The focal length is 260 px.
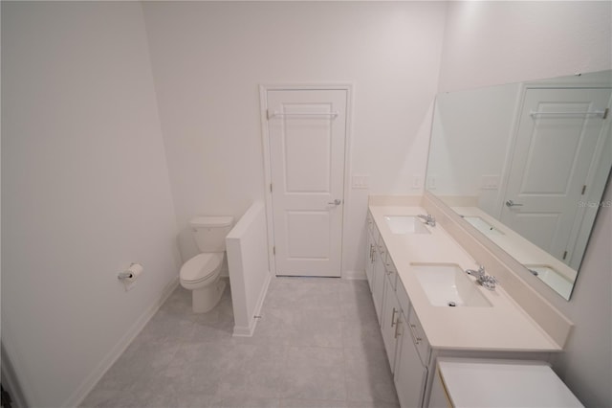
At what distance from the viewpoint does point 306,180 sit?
8.74 feet

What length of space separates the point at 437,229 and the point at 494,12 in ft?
4.92

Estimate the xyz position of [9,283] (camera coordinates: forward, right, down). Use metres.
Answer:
(1.31, -1.51, 0.41)

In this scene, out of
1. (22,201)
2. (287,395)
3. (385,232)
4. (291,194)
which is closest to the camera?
(22,201)

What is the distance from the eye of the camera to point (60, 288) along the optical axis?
5.17ft

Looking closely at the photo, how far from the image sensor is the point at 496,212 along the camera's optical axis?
155 centimetres

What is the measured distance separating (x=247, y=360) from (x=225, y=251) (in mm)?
1106

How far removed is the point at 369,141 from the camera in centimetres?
253

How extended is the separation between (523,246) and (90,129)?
2770 millimetres

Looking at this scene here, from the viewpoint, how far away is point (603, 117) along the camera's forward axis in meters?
0.94

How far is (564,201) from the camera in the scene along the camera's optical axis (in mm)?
1100

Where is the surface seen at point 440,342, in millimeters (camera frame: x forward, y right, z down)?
(1063, 556, 571)

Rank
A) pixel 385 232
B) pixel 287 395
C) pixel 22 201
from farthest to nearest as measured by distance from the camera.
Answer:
pixel 385 232
pixel 287 395
pixel 22 201

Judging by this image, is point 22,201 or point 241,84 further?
point 241,84

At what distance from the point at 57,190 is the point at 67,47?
35.7 inches

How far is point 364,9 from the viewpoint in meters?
2.20

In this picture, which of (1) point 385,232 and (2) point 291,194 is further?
(2) point 291,194

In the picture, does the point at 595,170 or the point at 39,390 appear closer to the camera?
the point at 595,170

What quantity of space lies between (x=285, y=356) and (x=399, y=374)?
845mm

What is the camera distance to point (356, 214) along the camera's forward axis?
276 centimetres

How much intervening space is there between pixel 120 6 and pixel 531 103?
2.92m

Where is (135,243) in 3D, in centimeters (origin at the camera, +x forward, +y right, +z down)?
(223, -148, 34)

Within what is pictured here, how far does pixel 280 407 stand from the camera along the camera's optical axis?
1622 mm
